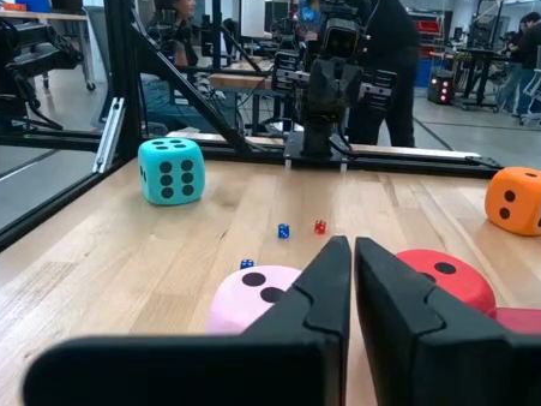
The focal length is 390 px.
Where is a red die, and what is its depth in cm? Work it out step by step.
Location: (455, 275)
Opposite edges: (414, 250), (495, 301)
Size in the image = sqrt((495 - 414)^2 + (301 - 250)^2) = 96 px
Actual size: about 7.2 cm
Distance from the camera = focal length * actual size / size in the image = 390 * 7.2 / 96 = 29.2 cm
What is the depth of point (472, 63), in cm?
507.8
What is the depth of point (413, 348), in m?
0.063
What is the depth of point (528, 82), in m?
4.779
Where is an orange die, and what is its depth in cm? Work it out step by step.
Location: (518, 183)
Opposite edges: (512, 232), (519, 168)
Size in the image = sqrt((519 - 512)^2 + (232 - 168)^2) = 64 px
Actual size: about 9.4 cm
Distance from the camera = focal length * actual size / size in the image = 390 * 9.4 / 64 = 57.3 cm
